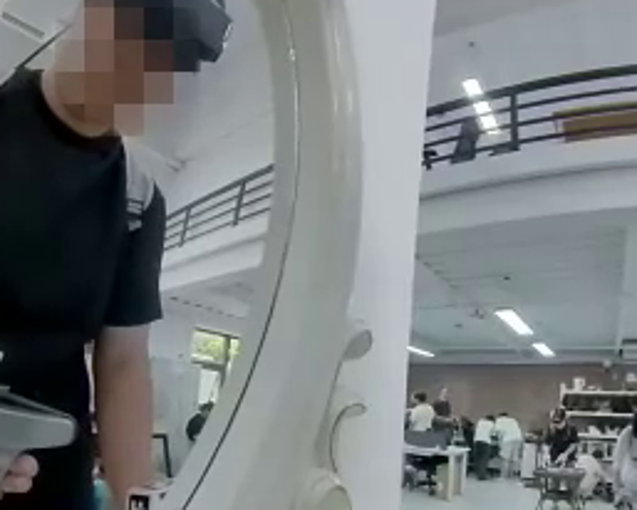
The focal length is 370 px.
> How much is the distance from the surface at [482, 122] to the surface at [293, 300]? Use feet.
11.5 feet.
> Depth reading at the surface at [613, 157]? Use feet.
6.4 feet.
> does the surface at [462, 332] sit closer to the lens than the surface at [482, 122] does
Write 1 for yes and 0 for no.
0
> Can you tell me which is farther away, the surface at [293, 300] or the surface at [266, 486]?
The surface at [293, 300].
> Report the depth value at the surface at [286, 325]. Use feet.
0.9 feet.
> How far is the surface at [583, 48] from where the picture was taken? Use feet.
9.1 feet.
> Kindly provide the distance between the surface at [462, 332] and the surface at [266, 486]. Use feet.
16.0 feet.
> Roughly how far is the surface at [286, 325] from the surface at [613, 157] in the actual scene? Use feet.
8.5 feet.
